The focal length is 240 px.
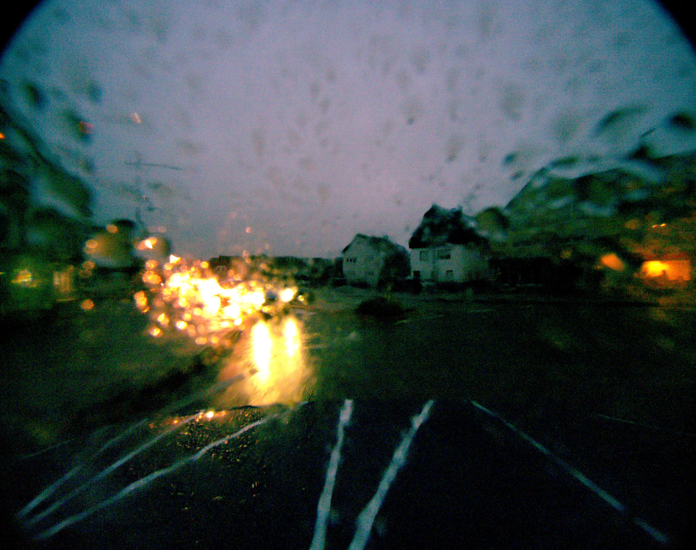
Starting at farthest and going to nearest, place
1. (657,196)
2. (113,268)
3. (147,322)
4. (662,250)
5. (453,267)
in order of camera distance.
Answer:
1. (113,268)
2. (453,267)
3. (657,196)
4. (662,250)
5. (147,322)

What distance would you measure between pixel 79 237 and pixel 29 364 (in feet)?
83.8

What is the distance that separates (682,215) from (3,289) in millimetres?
42296

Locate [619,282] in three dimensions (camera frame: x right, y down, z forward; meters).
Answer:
(22.17, 0.35, 20.10)

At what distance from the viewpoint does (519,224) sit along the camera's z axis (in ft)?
89.0

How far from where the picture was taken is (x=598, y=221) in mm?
22161

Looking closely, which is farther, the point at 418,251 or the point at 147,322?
the point at 418,251

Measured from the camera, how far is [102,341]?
6597mm

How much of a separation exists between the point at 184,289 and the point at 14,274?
33881 millimetres

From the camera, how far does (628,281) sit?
2081 cm

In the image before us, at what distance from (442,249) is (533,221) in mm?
11792

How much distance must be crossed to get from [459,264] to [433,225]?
23.3 ft

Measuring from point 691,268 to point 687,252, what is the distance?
1.57 m

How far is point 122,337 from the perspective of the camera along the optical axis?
7.08 meters

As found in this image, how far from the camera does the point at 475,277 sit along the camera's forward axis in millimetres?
35947

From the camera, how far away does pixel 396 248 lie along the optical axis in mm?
48751

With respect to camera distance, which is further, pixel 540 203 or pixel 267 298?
pixel 540 203

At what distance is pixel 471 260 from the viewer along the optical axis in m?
35.2

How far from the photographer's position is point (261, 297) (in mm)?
10793

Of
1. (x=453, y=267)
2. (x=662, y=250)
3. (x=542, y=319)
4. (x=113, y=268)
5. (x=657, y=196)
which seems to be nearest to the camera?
(x=542, y=319)

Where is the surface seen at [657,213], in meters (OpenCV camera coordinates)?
(24.55, -5.12, 19.47)

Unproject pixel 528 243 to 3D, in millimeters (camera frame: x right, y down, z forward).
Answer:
(19680, -3745, 26813)

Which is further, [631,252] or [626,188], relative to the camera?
[626,188]
